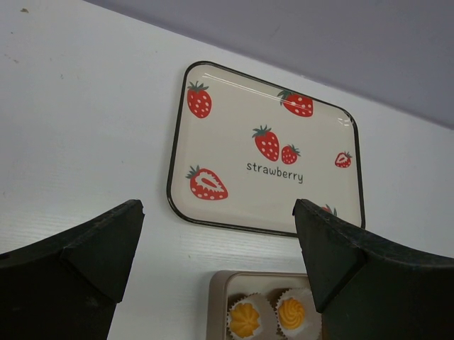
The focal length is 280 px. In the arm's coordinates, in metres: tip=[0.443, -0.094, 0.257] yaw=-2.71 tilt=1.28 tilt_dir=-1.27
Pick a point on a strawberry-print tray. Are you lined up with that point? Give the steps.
Strawberry-print tray: at (259, 145)
Where the gripper would land if it went straight down: (153, 248)
Gap right in the picture ≈ 0.157 m
Gap up in the picture ≈ 0.170 m
Picture right, in the arm's axes = (cos(yaw), sin(yaw)) = (cos(-2.71), sin(-2.71)) = (-0.908, -0.418)
Picture up, in the arm's axes = (-sin(yaw), cos(yaw)) = (0.418, -0.908)
Move = gap right × picture right + gap up × picture up = 0.157 × (-0.908, -0.418) + 0.170 × (0.418, -0.908) = (-0.071, -0.220) m
Target = tip + move = (0.443, -0.094) + (-0.071, -0.220) = (0.372, -0.314) m
Distance to move = √((-0.071)² + (-0.220)²) = 0.231 m
Lined up (within 0.02 m)? 0.231 ≥ 0.02, so no
